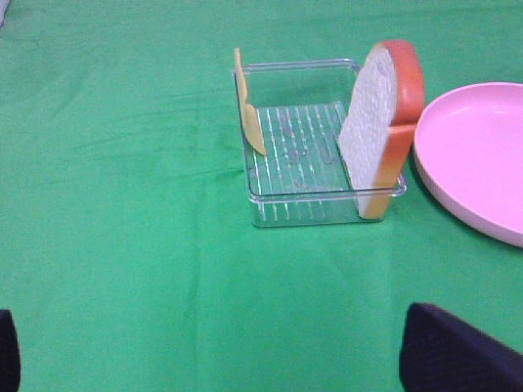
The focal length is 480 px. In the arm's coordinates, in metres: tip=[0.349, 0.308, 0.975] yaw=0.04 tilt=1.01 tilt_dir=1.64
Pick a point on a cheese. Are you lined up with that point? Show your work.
Cheese: at (368, 117)
Spot straight below the gripper: below the picture
Offset right in the picture ≈ 0.131 m
Offset up in the picture ≈ 0.266 m
Picture right, in the arm's axes = (cos(yaw), sin(yaw)) = (cos(0.04), sin(0.04)) = (0.999, 0.040)
Picture up, in the arm's axes = (-sin(yaw), cos(yaw)) = (-0.040, 0.999)
Move = offset right × picture right + offset up × picture up = 0.131 × (0.999, 0.040) + 0.266 × (-0.040, 0.999) = (0.120, 0.271) m
Goal = tip + move = (0.349, 0.308) + (0.120, 0.271) = (0.469, 0.579) m
Distance to move = √(0.120² + 0.271²) = 0.296 m
Lined up (within 0.02 m)? 0.296 ≥ 0.02, so no
